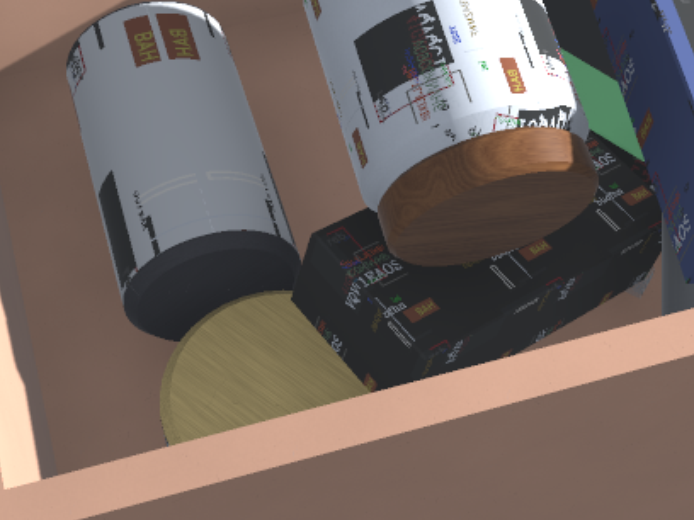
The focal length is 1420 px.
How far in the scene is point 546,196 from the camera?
1.414 feet

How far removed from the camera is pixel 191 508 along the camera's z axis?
1.095 ft

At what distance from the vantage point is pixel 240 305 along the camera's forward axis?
507 mm

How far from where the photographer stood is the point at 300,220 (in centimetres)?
57.0

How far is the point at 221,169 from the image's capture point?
0.505 meters

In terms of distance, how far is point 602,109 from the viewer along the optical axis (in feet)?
1.751

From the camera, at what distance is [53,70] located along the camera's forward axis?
0.613m

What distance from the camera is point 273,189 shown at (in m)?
0.520
